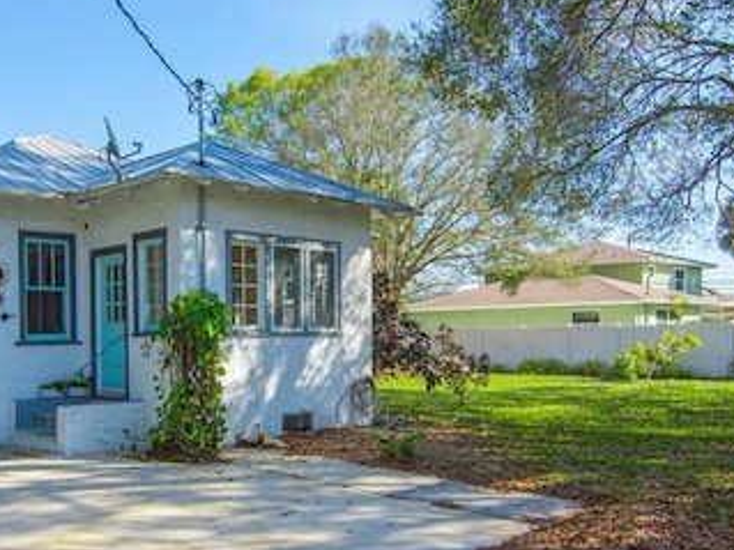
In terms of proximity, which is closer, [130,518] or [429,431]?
[130,518]

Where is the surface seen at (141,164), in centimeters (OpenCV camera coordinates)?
(-322, -157, 1141)

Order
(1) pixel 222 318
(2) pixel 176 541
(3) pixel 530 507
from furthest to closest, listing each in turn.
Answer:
1. (1) pixel 222 318
2. (3) pixel 530 507
3. (2) pixel 176 541

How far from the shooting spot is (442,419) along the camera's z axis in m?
13.2

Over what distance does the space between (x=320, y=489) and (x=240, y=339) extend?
3.20 metres

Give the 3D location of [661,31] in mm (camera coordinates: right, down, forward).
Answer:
(3400, -2840, 10511)

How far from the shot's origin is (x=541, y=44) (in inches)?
403

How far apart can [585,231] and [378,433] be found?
19.1 ft

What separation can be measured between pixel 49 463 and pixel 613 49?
27.8 ft

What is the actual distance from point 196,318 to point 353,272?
363cm

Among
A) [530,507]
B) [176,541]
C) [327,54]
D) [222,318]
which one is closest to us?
[176,541]

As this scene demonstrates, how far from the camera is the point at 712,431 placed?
12.1 meters

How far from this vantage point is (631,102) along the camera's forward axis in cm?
1132

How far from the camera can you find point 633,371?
73.6 ft

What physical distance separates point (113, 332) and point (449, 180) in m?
14.9

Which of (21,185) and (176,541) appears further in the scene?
(21,185)

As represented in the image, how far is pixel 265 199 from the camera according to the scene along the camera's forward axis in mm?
10806

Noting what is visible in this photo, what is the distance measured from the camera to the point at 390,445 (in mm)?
9351

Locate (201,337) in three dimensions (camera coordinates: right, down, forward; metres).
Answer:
(-1.87, 0.70, 8.98)

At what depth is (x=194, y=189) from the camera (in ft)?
32.1

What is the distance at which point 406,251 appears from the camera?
25.0m

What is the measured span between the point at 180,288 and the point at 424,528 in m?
4.65

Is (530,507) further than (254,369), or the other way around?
(254,369)
